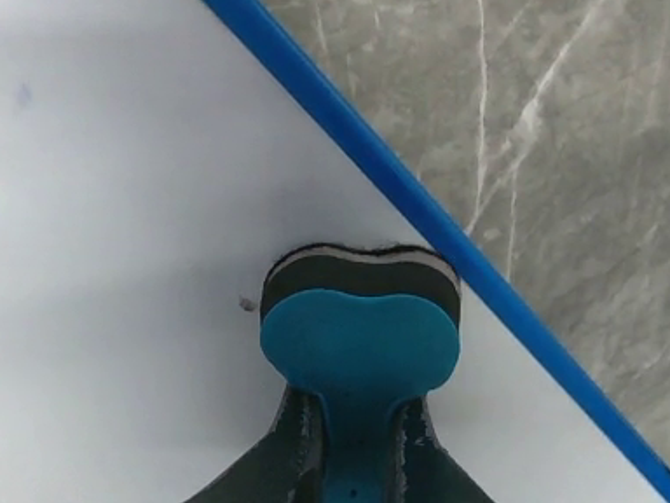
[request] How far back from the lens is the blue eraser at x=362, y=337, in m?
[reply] 0.12 metres
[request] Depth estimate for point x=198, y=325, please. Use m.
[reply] 0.14 metres
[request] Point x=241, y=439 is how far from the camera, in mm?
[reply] 152 millimetres
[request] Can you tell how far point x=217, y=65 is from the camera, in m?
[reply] 0.12 metres
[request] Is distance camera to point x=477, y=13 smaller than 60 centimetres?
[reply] yep
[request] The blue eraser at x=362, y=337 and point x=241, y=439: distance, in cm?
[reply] 5 centimetres
